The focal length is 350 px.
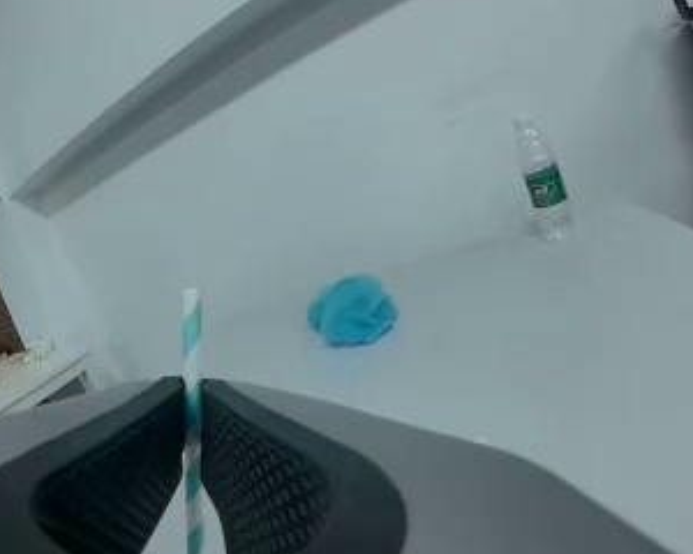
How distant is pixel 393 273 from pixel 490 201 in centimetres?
31.2

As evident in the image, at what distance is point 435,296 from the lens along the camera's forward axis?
0.67 metres

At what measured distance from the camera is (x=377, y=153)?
2.947 ft

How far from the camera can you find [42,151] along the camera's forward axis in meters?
0.86

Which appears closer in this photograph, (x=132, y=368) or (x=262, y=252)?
(x=262, y=252)

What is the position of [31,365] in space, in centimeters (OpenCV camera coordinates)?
(-117.9, 42.2, 99.9)

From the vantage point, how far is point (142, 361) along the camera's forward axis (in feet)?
4.35

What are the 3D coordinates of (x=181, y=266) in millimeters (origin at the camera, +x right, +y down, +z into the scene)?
(-555, -24, 1111)

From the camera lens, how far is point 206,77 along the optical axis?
85.9 centimetres

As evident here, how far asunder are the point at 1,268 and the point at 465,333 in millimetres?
1782

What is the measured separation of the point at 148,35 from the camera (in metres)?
0.69

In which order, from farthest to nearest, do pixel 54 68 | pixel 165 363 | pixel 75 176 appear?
pixel 165 363 > pixel 75 176 > pixel 54 68

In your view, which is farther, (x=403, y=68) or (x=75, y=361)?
(x=75, y=361)

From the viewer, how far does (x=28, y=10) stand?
0.65 metres

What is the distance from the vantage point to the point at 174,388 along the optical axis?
0.10m

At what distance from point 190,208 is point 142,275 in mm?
374

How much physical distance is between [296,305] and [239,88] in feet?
2.04

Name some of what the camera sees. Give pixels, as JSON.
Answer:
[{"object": "straw", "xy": [190, 497]}]
